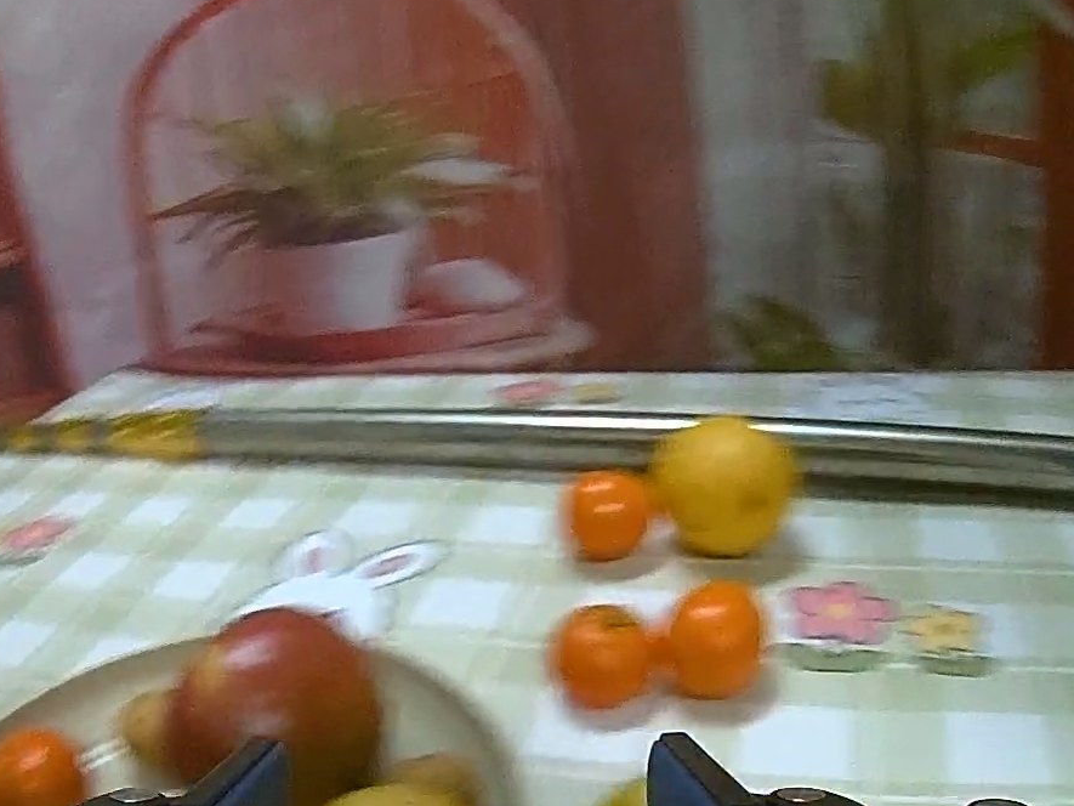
The width of the yellow fruit seen at (723,476) is 2.4 inches.
Of the bowl seen at (426,717) and the yellow fruit seen at (723,476), the one in front from the camera's view is the bowl.
The photo places the long shiny metal pole seen at (979,465) at a depth of 15.5 inches.
